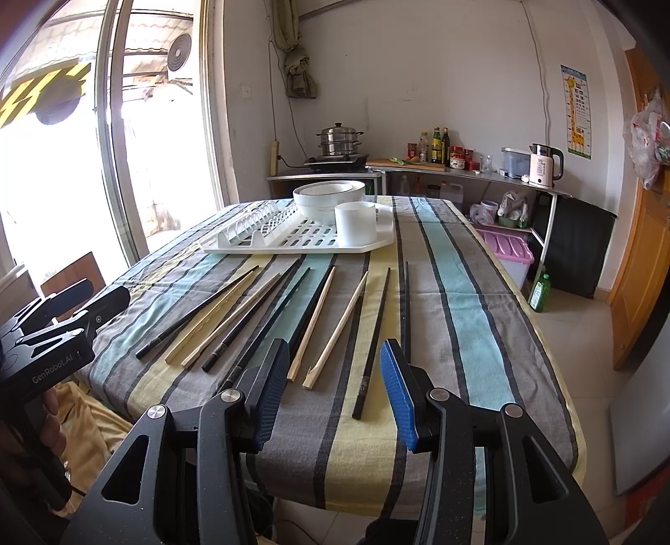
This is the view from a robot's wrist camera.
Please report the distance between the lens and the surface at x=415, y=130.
~1459 millimeters
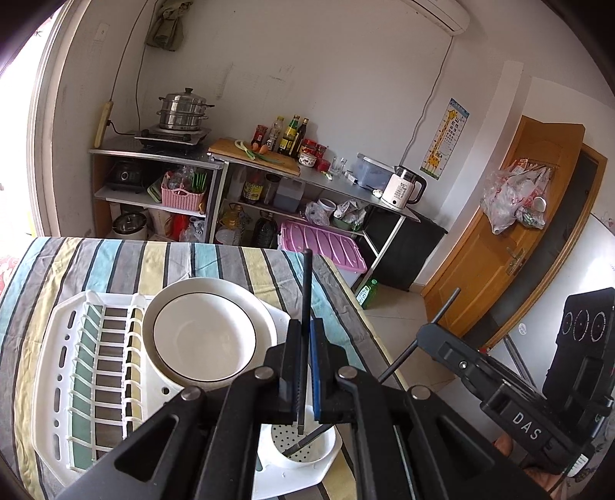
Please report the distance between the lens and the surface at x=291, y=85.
~1098 millimeters
